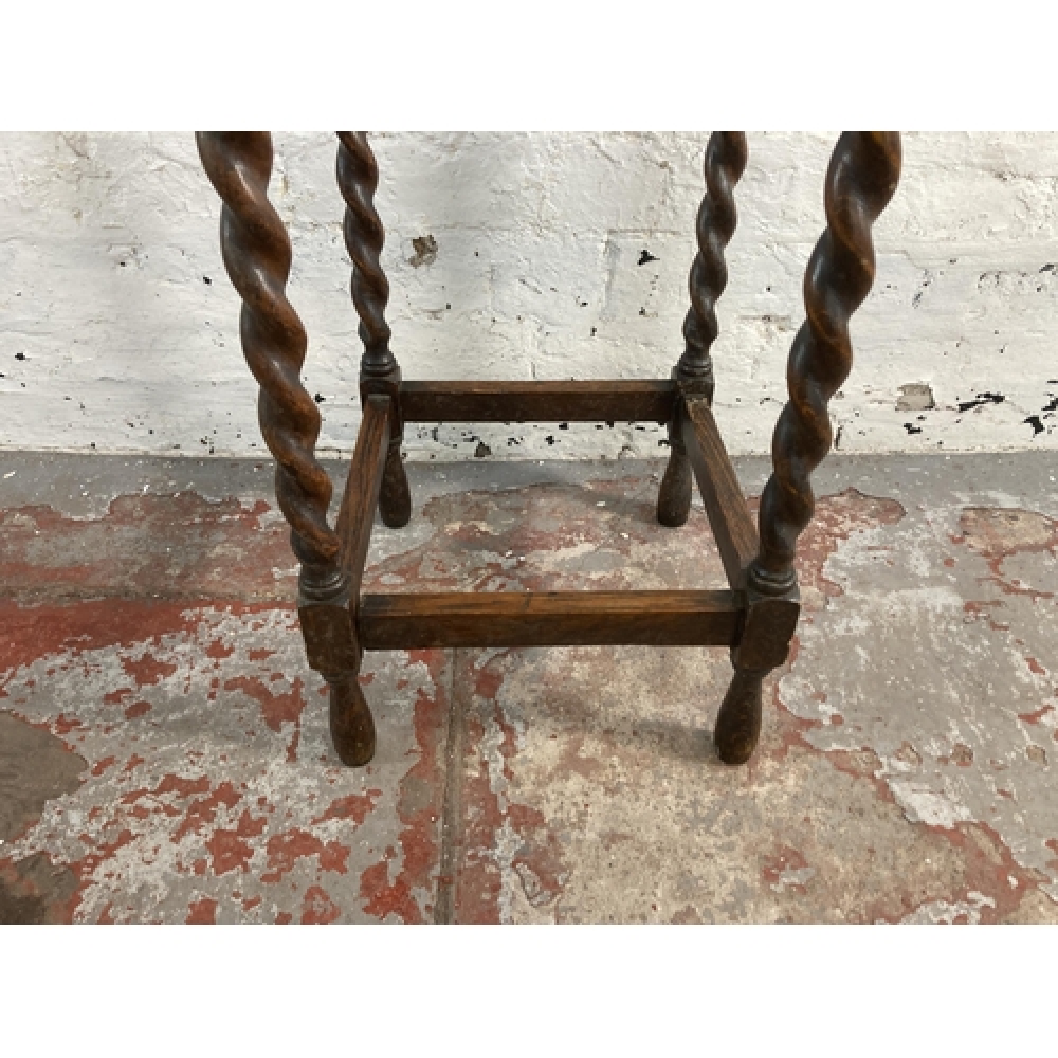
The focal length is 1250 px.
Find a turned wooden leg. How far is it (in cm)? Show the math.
Location: (809, 417)
Endpoints: (733, 760), (872, 134)
Size in the image = sqrt((872 - 733)^2 + (760 - 134)^2) = 641 px
Actual size: about 44.5 cm
Depth = focal length * actual size / size in the image = 1250 * 44.5 / 641 = 86.8 cm
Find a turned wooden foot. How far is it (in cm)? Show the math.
Location: (739, 716)
Endpoints: (731, 762), (750, 669)
Size in the image = sqrt((750 - 731)^2 + (762 - 669)^2) = 95 px
Actual size: about 7.9 cm
Depth = focal length * actual size / size in the image = 1250 * 7.9 / 95 = 103.9 cm
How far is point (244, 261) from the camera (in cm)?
80.2
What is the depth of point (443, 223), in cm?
127.7
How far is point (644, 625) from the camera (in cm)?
98.9
